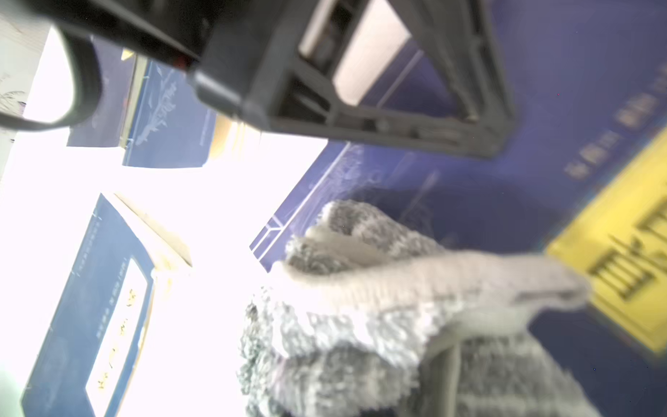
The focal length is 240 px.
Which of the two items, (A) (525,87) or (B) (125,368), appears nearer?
(A) (525,87)

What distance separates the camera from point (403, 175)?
102 millimetres

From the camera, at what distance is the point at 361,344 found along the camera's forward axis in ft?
0.20

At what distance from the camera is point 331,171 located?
0.383 ft

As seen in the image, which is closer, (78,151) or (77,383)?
(77,383)

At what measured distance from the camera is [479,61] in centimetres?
6.9

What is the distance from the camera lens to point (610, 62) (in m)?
0.08

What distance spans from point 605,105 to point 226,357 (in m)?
0.18

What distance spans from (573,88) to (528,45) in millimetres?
20

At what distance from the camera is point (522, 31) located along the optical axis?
0.09m

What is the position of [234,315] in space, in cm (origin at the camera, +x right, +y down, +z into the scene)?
(-5.4, 5.4, 13.1)

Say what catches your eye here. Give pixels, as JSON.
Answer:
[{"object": "grey cloth", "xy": [358, 315]}]

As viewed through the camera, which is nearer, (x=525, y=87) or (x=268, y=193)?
(x=525, y=87)

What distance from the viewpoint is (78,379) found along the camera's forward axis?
17.8 centimetres

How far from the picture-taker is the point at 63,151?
0.802 ft

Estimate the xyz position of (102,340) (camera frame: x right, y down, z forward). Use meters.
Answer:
(-0.167, 0.089, 0.172)

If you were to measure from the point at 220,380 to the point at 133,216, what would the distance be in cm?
12.8
